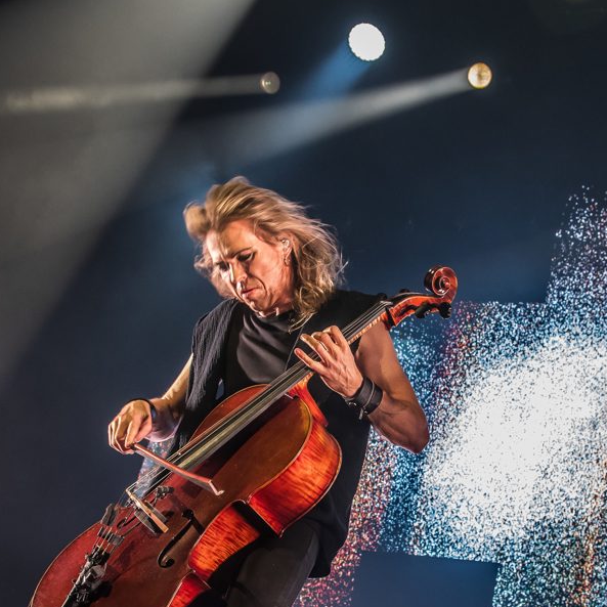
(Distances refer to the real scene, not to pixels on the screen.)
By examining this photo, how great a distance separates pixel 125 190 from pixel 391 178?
1.48 meters

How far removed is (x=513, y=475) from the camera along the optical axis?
12.2 ft

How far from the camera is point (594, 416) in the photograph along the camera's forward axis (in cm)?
367

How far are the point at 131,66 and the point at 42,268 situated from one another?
1.20 meters

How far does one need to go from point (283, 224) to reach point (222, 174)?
173 centimetres

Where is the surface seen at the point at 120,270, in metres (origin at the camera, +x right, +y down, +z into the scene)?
(-0.98, -0.17, 4.78)

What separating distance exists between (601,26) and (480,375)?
5.46 ft

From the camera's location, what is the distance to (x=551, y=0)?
13.5 feet

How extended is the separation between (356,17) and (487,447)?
2.20 metres

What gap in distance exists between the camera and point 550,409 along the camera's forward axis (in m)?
3.76

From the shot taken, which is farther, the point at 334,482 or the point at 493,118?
the point at 493,118

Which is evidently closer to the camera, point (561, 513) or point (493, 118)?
point (561, 513)

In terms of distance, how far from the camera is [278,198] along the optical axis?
331 centimetres

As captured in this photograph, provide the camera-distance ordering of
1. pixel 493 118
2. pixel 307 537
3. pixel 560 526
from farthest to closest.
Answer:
1. pixel 493 118
2. pixel 560 526
3. pixel 307 537

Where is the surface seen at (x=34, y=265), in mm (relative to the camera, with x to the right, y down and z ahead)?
(-1429, -200, 4760)

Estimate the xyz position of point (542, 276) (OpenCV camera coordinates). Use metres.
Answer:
(1.06, -0.12, 3.98)

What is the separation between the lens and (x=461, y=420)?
12.8 ft

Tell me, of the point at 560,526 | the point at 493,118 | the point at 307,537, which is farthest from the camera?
the point at 493,118

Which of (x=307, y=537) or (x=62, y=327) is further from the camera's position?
(x=62, y=327)

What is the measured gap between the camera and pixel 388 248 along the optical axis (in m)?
4.35

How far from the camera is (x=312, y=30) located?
4589 mm

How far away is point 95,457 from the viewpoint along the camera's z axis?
453 centimetres

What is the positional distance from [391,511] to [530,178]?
5.37 feet
